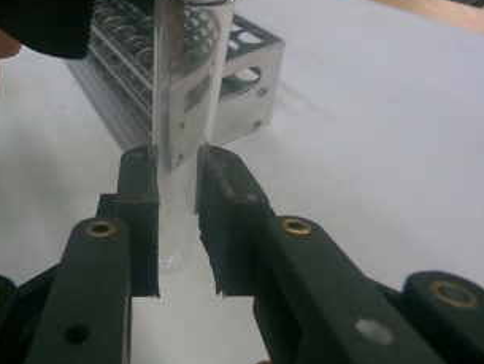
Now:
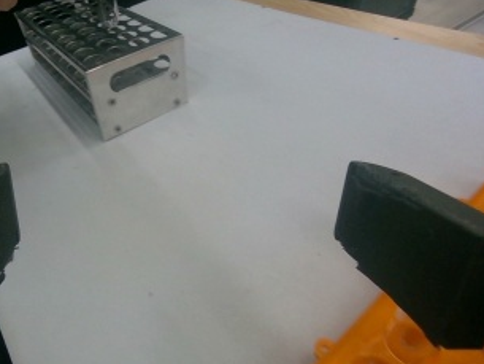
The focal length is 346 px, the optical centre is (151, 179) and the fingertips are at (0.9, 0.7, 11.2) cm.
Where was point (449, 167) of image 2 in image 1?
out of view
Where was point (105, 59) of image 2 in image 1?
[182, 71]
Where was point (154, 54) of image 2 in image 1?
[244, 66]
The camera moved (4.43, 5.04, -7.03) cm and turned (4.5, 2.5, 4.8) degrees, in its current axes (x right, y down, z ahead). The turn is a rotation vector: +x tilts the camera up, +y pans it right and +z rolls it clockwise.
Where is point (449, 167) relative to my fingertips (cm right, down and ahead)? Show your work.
Same point in image 1: out of view, so can't triangulate
Depth ≈ 25.4 cm
Right of the camera ≈ 22.1 cm
Down from the camera ≈ -0.9 cm
Offset = (right, down, depth) - fingertips = (22.1, -0.9, 25.4) - (0.9, 0.7, 11.2) = (21.2, -1.6, 14.2) cm
Between the fingers? no
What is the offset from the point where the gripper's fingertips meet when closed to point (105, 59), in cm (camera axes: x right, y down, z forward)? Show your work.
Same point in image 1: (182, 71)
Lens distortion: small
With the camera's turn undone = (182, 71) rotated by (-4.5, -2.5, -4.8) degrees = (159, 99)
Parallax in x = 159 - 105 = 54 px
Pixels from centre = 159 - 151 = 8 px
Depth = (focal length × move right - pixels from centre × move ahead) / parallax = (346 × 4.43 - 8 × (-7.03)) / 54 = (1532.78 - (-56.24)) / 54 = 1589.02 / 54 = 29.4 cm
Right of the camera = (x - centre x) × depth / focal length = (105 - 151) × 29.4 / 346 = -3.9 cm
Down from the camera = (y - centre y) × depth / focal length = (59 - 179) × 29.4 / 346 = -10.2 cm
Offset = (right, down, depth) - fingertips = (-3.9, -10.2, 29.4) - (0.9, 0.7, 11.2) = (-4.8, -10.9, 18.2) cm
Between the fingers? no
